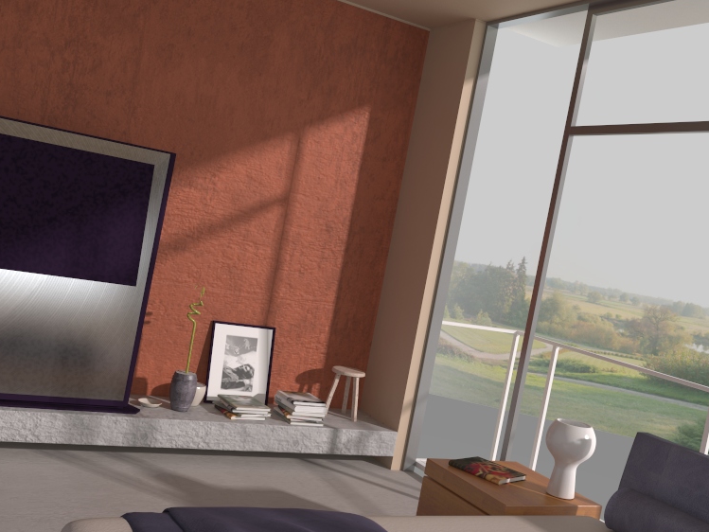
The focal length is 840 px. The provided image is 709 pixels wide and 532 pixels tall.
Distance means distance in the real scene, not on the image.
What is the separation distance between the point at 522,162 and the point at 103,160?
1847cm

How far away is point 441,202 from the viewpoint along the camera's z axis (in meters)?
5.76

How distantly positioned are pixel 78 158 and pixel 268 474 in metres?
2.21

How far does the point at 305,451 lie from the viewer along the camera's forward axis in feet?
18.1

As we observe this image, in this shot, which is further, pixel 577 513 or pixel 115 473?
pixel 115 473

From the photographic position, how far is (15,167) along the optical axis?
15.3ft

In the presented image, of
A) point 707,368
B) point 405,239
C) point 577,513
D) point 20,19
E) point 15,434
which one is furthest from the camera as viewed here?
point 707,368

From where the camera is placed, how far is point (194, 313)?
5.34 metres

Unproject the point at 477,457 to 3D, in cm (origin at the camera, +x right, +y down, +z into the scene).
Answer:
(61, 95, 415)

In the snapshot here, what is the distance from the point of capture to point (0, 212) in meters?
4.64

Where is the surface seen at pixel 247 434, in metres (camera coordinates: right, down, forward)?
(-0.68, 1.07, 5.30)

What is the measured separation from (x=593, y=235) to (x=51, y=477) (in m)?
19.2

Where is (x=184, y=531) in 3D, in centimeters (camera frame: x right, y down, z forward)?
(-52, 82, 258)

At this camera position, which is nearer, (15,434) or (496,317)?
(15,434)

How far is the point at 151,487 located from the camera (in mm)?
4620

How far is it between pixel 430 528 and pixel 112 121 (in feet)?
11.2

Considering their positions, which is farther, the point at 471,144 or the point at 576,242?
the point at 576,242

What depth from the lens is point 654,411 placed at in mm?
21586

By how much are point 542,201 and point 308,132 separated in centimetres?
1713

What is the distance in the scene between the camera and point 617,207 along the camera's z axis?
21774mm

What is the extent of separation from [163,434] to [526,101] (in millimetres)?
18886

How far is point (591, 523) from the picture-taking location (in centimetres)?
345

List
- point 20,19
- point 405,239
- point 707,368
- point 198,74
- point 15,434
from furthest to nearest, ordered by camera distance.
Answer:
1. point 707,368
2. point 405,239
3. point 198,74
4. point 20,19
5. point 15,434
